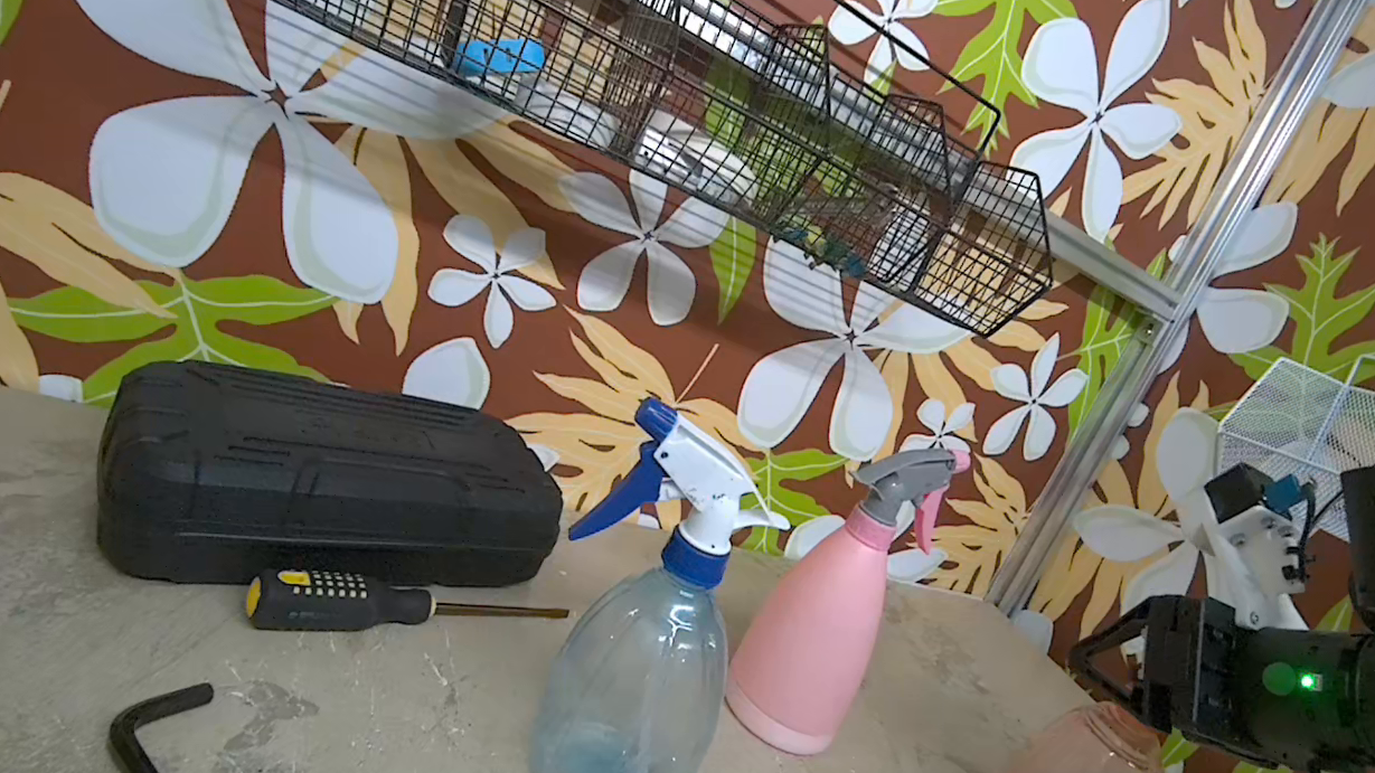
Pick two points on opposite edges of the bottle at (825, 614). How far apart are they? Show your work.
True span ≈ 19.4 cm
Opposite edges: (764, 740), (904, 452)
Span in pixels = √((904 − 764)² + (740 − 452)²) = 320 px
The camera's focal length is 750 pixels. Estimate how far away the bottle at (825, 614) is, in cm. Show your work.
Distance from the camera = focal length × true span ÷ span in pixels = 750 × 19.4 ÷ 320 = 45.5 cm
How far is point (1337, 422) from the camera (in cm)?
69.8
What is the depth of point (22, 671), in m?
0.312
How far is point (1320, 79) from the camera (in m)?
0.791
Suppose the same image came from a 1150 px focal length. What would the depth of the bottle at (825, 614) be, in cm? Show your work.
Distance from the camera = focal length × true span ÷ span in pixels = 1150 × 19.4 ÷ 320 = 69.7 cm
